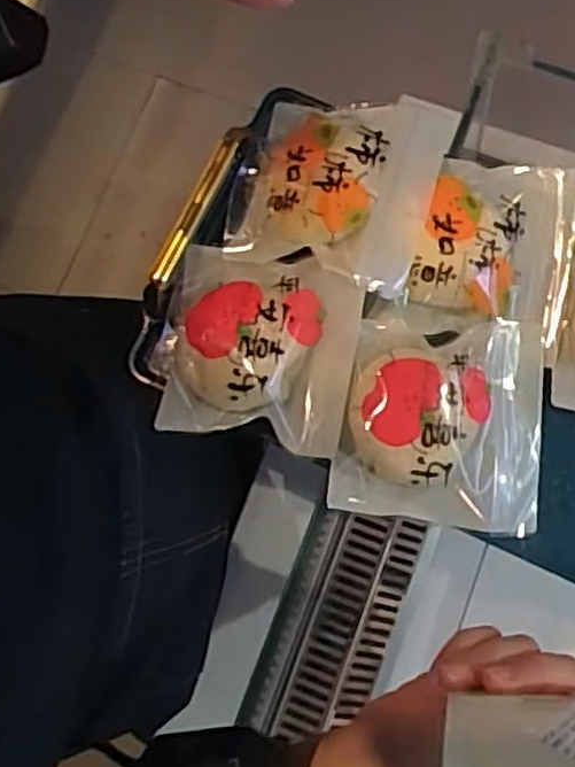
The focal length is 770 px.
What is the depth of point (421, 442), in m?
0.442
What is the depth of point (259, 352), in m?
0.451
